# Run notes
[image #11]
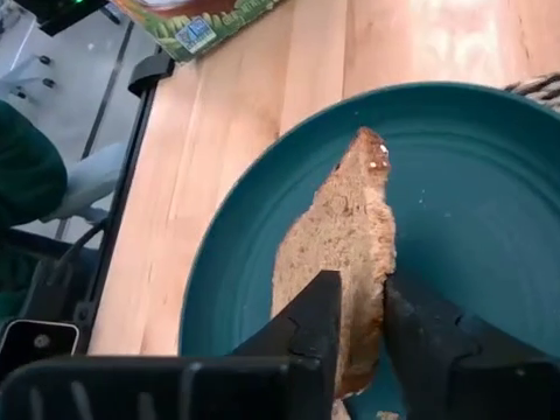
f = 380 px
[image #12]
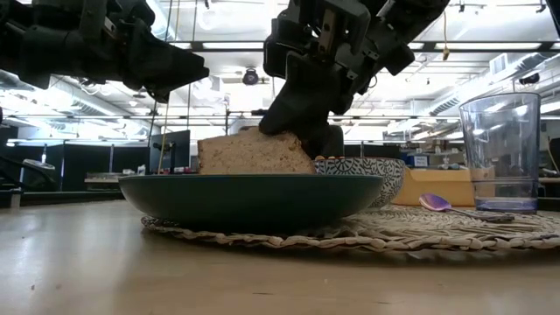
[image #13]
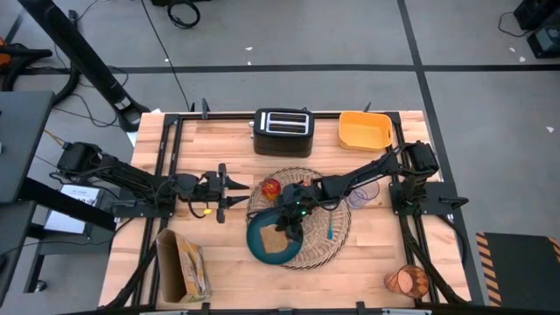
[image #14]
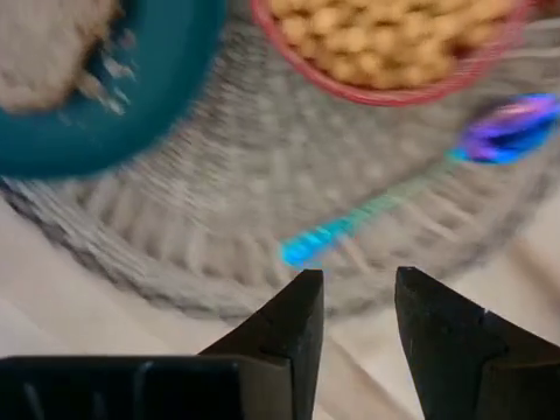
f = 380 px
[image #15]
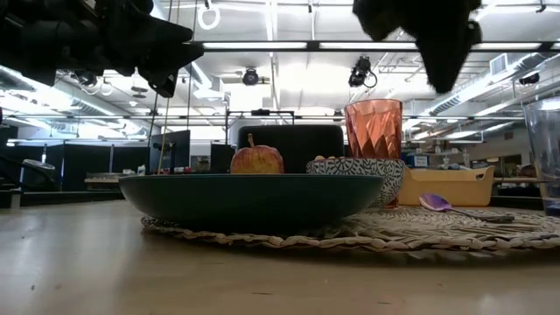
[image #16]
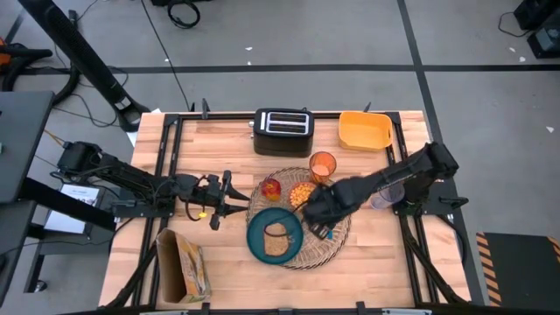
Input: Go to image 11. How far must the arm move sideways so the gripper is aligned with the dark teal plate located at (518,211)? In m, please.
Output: Right by 0.067m.
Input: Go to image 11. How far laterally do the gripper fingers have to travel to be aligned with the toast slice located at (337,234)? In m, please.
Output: Left by 0.008m.
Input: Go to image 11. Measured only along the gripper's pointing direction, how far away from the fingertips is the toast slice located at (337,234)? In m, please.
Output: ~0.010m.
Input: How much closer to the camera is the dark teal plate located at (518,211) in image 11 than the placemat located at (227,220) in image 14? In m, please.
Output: 0.079m.
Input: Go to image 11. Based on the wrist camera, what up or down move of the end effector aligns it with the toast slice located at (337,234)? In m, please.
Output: Up by 0.009m.
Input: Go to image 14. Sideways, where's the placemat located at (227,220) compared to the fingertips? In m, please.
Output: Left by 0.073m.
